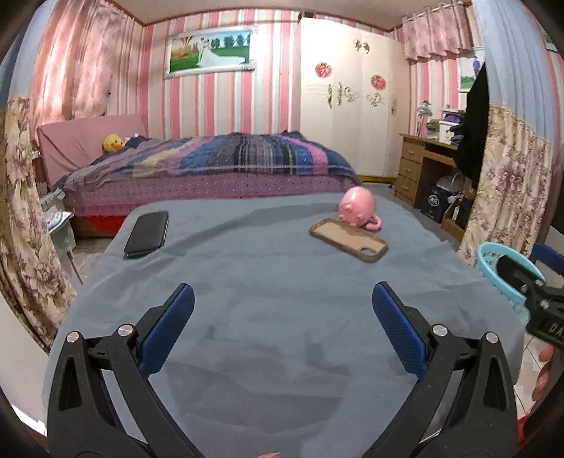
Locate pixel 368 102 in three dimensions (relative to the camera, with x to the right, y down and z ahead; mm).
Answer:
(1080, -1524, 2266)

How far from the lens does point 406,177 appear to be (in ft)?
6.651

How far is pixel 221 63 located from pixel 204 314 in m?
3.204

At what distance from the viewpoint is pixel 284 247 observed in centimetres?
37.7

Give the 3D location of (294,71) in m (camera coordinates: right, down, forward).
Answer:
(0.178, -2.142, 2.517)

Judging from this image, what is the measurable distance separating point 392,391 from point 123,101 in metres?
3.402

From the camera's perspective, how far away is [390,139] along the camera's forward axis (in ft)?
8.189

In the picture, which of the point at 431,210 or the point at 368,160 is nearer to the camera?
the point at 431,210

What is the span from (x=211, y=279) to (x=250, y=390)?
172 mm

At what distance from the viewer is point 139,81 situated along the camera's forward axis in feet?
7.163

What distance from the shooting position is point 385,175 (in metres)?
2.713

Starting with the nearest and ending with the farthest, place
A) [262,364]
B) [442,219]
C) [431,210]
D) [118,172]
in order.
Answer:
[262,364], [118,172], [442,219], [431,210]

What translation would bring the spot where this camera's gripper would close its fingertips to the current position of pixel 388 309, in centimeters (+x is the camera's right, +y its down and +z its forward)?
(5.1, 0.6, -4.1)

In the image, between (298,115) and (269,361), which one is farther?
(298,115)

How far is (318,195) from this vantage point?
1.884 feet

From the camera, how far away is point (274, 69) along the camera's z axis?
2.474 metres

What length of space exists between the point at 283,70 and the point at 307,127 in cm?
106.3

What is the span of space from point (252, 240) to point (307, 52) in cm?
257.0

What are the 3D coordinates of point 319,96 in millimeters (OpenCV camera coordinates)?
(442, -1486, 2197)

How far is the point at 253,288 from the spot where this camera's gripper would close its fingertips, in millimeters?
166

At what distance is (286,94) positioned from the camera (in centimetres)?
266.9

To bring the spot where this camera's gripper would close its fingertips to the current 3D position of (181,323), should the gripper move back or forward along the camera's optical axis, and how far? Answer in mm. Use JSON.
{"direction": "back", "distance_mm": 40}

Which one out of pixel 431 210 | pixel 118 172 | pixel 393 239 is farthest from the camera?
pixel 431 210

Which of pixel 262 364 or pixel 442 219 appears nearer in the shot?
pixel 262 364

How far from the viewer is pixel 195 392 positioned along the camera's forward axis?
146 millimetres

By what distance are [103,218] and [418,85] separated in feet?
12.101

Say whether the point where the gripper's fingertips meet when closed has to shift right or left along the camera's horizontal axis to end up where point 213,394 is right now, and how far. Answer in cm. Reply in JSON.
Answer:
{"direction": "left", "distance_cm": 6.3}
